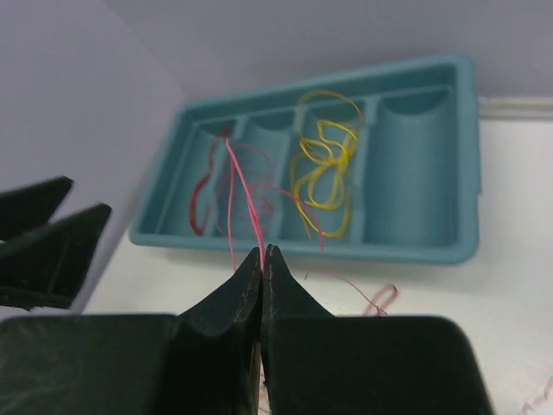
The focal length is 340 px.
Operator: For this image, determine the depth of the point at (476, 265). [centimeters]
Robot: From the viewpoint of this photo, the point at (476, 265) is 41.3 cm away.
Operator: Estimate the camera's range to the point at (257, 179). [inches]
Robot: Relative to the camera, the point at (257, 179) sits at a depth of 23.9 in.
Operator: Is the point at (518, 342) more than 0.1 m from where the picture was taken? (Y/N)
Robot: Y.
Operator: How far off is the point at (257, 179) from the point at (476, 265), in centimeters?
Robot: The distance from the point at (476, 265) to the point at (257, 179) is 36.2 cm.
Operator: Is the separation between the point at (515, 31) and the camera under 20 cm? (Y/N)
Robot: N.
